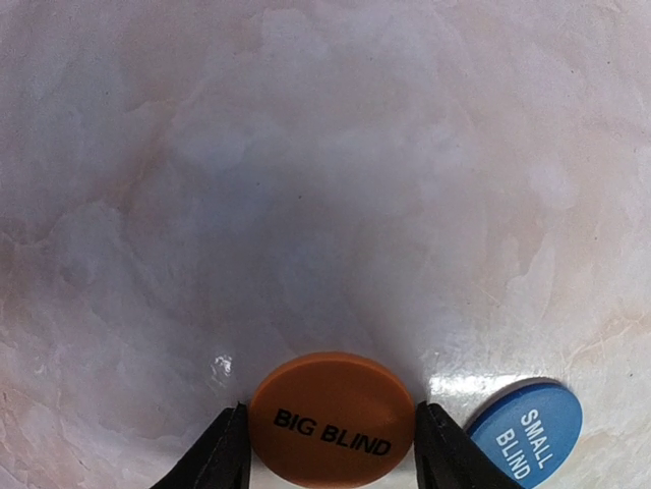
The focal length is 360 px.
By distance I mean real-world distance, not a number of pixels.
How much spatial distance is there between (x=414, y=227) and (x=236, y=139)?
50mm

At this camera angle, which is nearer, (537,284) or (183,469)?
(183,469)

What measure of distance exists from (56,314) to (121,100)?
2.76 inches

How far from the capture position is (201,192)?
87 mm

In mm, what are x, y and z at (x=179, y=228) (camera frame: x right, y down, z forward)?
(-38, -4, 88)

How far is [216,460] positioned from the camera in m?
0.068

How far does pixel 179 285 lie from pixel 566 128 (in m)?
0.117

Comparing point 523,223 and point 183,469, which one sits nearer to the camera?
point 183,469

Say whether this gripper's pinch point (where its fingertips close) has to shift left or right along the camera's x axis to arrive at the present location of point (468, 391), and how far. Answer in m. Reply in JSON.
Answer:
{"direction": "right", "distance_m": 0.040}

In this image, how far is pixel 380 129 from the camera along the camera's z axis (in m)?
0.085

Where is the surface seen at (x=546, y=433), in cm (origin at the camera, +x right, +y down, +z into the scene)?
(7.4, 6.3, 9.4)

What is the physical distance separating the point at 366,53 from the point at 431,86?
19mm

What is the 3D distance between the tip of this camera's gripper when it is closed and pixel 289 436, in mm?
13

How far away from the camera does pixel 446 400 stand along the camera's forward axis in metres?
0.094

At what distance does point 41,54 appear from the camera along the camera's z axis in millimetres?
81

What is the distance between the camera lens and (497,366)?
9.3cm

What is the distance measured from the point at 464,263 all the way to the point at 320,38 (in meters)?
0.069

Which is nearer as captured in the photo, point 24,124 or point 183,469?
point 183,469

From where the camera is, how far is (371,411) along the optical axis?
89 millimetres

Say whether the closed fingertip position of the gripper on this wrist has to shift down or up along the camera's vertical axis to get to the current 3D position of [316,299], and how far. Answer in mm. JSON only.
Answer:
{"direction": "up", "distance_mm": 37}

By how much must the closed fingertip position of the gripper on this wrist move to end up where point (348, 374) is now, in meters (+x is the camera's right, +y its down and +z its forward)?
(0.004, -0.017, -0.005)

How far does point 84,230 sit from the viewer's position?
0.089 meters

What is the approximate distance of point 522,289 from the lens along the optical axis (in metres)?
0.090

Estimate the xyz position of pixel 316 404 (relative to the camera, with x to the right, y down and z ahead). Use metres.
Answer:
(-0.003, 0.042, 0.089)

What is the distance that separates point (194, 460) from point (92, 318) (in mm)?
57
